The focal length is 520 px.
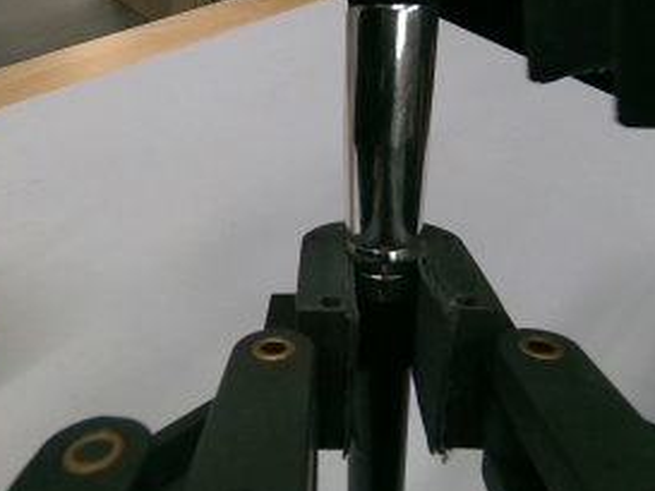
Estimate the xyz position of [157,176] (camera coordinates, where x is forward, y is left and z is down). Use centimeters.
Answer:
(31.9, 10.5, -4.3)

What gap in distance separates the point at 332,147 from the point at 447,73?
0.473ft

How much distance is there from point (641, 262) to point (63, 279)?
0.31 meters

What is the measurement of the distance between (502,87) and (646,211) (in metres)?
0.15

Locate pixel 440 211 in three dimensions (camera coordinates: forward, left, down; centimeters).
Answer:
(31.1, -6.7, -2.0)

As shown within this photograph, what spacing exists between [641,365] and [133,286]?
0.25 meters

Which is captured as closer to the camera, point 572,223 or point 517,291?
point 517,291

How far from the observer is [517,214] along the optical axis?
12.34 inches

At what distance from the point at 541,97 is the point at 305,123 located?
190 millimetres

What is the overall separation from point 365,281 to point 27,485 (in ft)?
0.18

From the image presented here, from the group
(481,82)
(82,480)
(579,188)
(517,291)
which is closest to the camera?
(82,480)

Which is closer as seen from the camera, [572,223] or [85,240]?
[85,240]

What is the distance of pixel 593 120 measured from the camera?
387 mm

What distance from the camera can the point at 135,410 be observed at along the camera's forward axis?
217mm

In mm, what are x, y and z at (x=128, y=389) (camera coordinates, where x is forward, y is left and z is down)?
(224, 86, 62)

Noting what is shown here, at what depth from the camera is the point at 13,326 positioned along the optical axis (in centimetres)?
24.1

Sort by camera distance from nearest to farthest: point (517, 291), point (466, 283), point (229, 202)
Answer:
point (466, 283)
point (517, 291)
point (229, 202)

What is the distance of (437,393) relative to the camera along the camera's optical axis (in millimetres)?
79

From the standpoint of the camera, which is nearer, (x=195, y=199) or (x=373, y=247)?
(x=373, y=247)

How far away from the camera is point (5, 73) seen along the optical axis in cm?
42.6

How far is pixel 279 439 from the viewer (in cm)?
5.5

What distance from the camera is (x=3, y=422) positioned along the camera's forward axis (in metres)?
0.21

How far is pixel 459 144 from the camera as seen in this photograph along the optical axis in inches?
14.09
